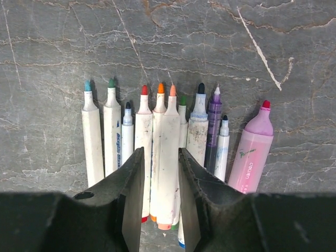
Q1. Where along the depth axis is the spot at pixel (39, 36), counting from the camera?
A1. approx. 15.5 cm

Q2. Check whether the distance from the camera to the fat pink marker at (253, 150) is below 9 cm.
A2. no

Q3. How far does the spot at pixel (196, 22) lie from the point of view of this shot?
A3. approx. 15.9 cm

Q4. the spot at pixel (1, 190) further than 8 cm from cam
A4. yes

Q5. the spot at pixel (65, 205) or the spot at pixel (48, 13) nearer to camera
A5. the spot at pixel (65, 205)

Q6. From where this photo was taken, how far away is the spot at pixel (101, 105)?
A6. approx. 16.9 cm

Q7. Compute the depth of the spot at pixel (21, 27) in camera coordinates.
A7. approx. 15.2 cm

